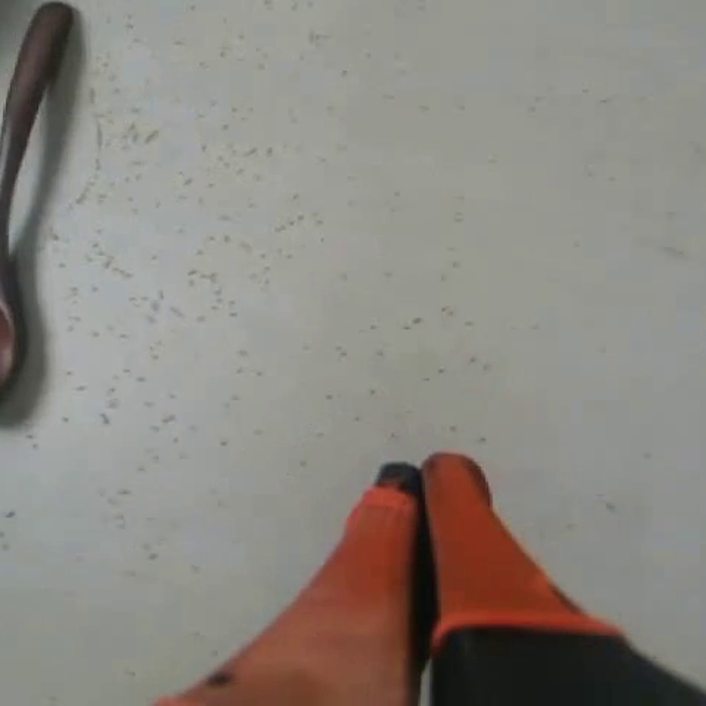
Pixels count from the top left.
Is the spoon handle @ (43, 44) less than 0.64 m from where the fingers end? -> yep
